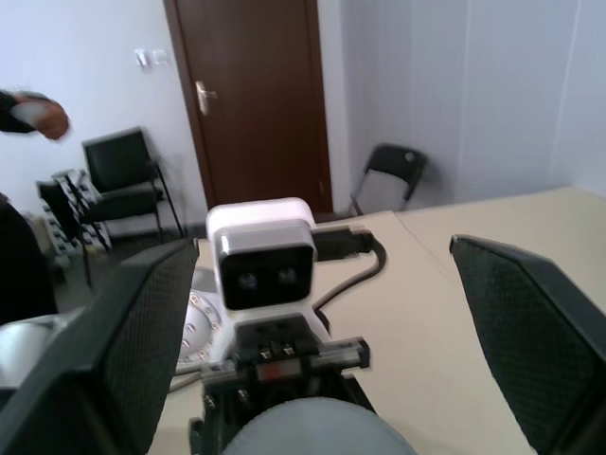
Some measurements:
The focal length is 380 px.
Kindly provide the distance between the surface at [546, 147] and the surface at [316, 369].
Answer: 36.4 inches
Could you work out the distance between the surface at [131, 299] and the surface at [345, 362]?
Answer: 4.8 inches
What's the depth to the surface at [131, 299]?
Answer: 2.6 inches
Distance of the surface at [276, 263] relative to the surface at [304, 382]?
Answer: 2.0 inches
